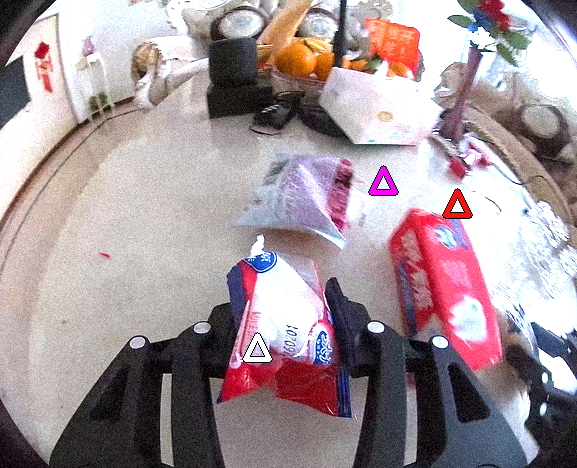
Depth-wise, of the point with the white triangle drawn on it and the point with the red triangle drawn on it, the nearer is the point with the white triangle drawn on it.
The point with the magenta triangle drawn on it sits 0.198 m from the camera.
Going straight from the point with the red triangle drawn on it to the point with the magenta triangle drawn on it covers 0.094 m.
